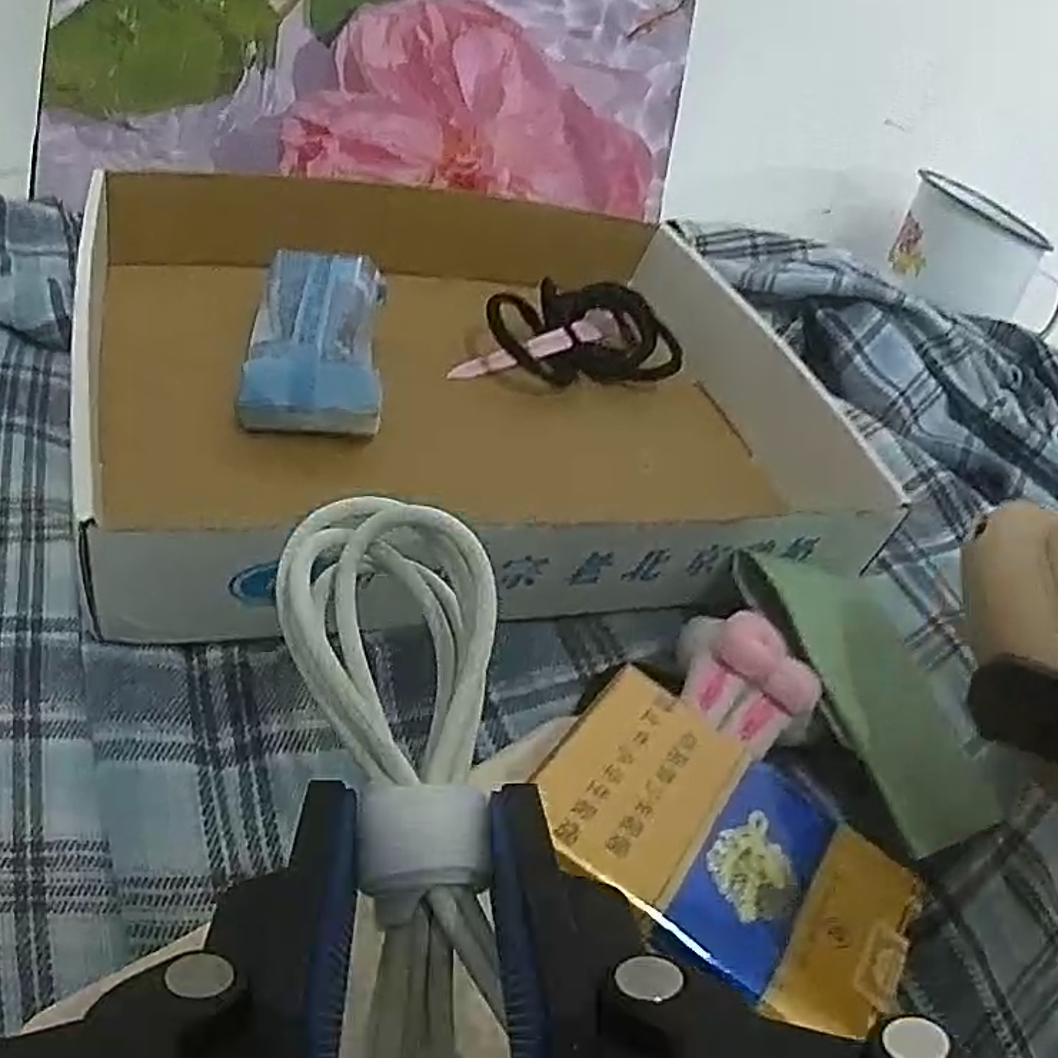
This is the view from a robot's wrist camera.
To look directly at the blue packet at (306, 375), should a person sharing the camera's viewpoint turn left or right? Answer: left
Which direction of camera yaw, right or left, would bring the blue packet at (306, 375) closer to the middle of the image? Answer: left
